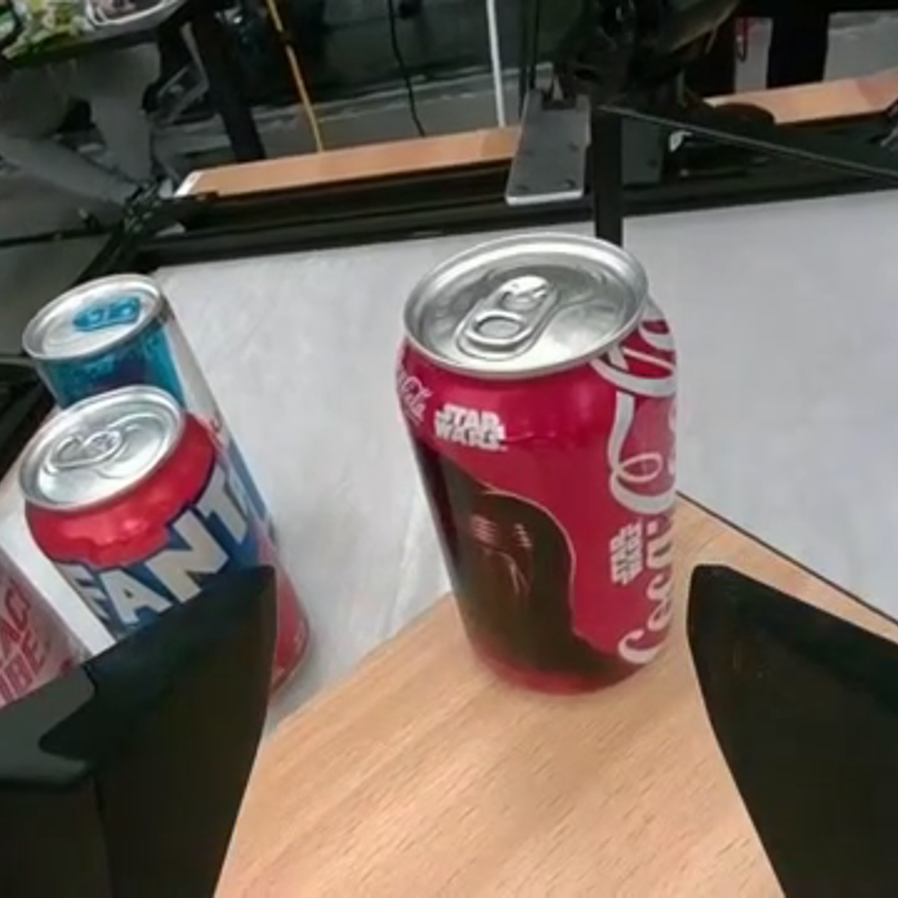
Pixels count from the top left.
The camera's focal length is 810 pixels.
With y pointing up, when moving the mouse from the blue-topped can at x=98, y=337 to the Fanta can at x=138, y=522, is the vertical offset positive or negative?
negative
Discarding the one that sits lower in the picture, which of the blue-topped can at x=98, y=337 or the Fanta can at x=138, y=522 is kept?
the blue-topped can
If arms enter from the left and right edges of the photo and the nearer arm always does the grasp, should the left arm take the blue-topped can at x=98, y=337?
yes
